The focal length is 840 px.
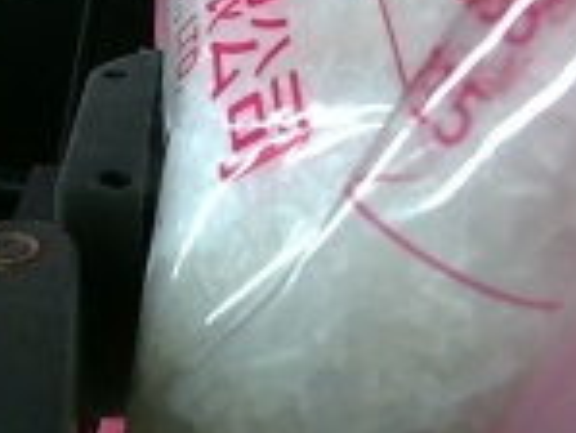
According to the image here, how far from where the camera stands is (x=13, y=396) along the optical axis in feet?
0.195

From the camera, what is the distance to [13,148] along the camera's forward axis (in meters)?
2.026

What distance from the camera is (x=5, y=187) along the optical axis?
6.304ft

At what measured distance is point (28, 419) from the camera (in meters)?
0.058

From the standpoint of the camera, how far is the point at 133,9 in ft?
5.974
